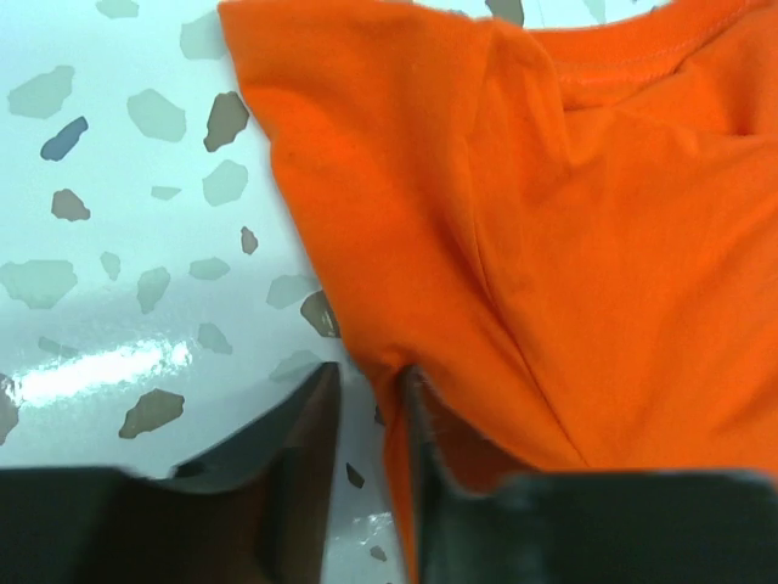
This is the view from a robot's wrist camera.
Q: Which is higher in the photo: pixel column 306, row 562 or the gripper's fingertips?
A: In the photo, the gripper's fingertips appear higher than pixel column 306, row 562.
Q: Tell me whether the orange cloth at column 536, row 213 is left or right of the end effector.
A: Easy: right.
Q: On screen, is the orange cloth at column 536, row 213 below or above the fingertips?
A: In the photo, the orange cloth at column 536, row 213 is above the fingertips.
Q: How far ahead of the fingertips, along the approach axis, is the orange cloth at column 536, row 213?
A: Close to 4.7 centimetres.
